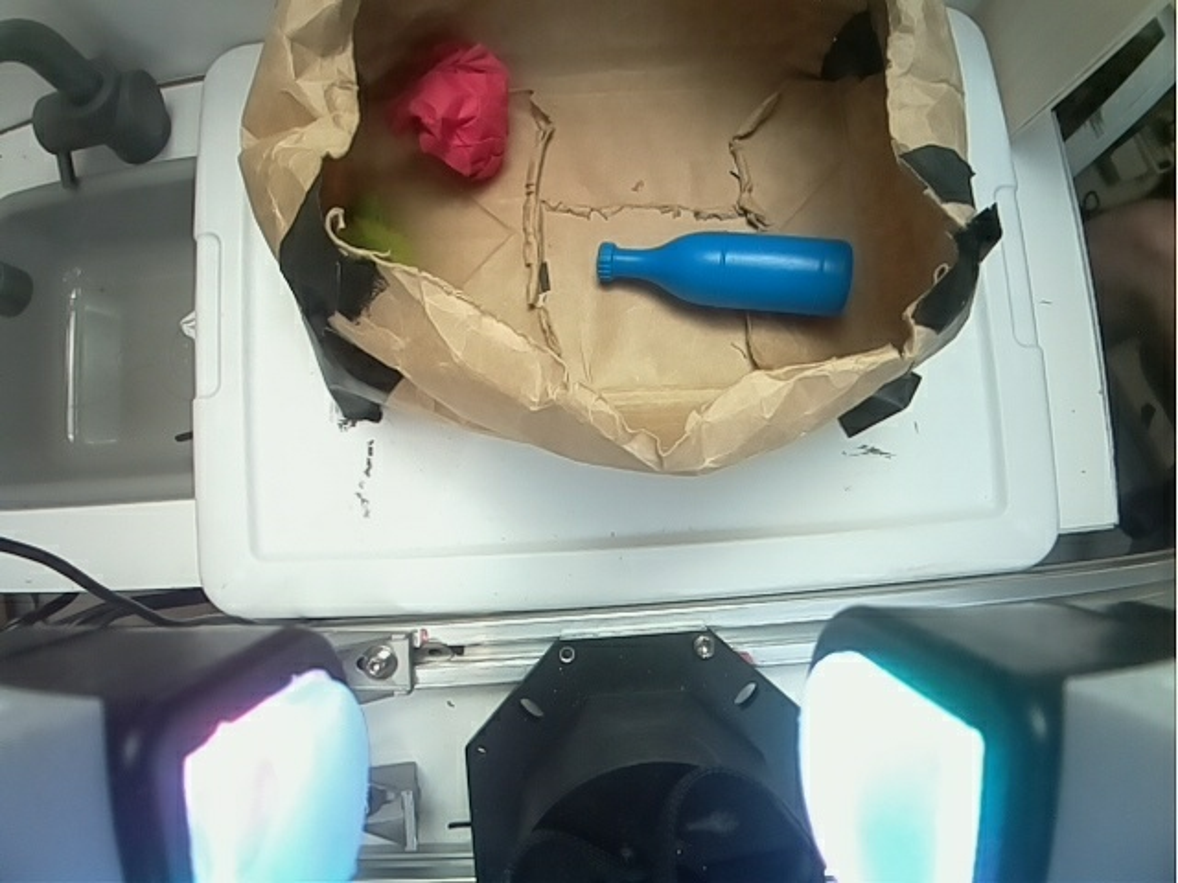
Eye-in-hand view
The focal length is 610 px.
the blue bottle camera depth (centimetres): 26.4
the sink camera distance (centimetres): 35.1
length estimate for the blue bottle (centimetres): 11.1
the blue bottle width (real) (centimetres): 3.4
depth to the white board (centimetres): 28.1
